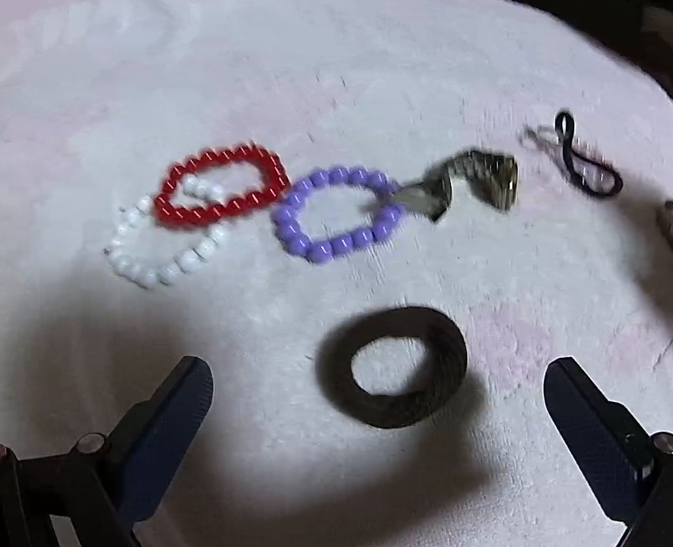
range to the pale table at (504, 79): 27.4cm
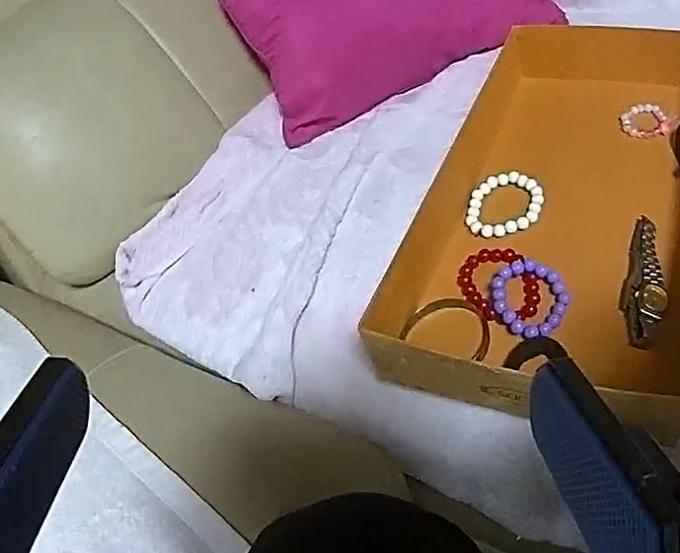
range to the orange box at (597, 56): 52.1cm
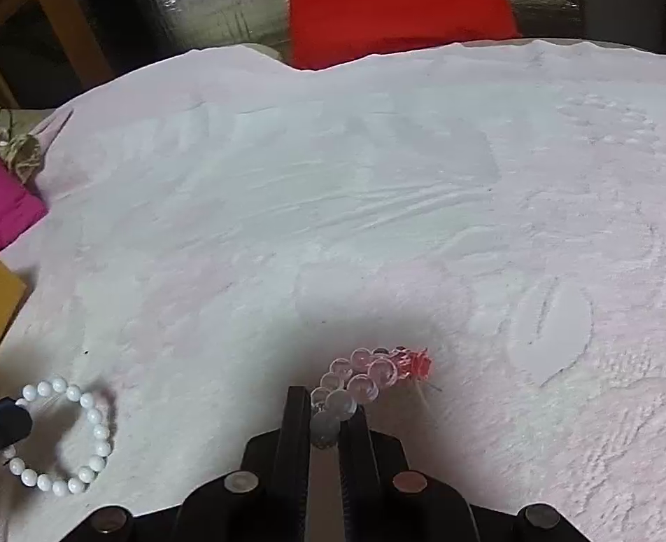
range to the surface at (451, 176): 28.4cm
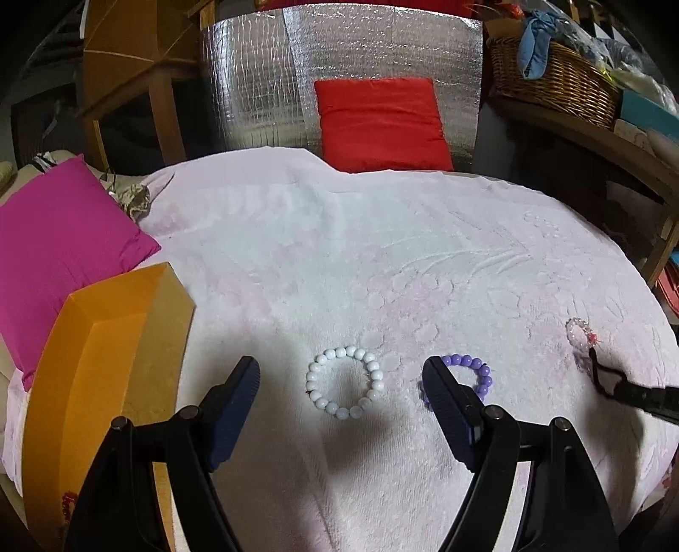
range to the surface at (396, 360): 20.8cm
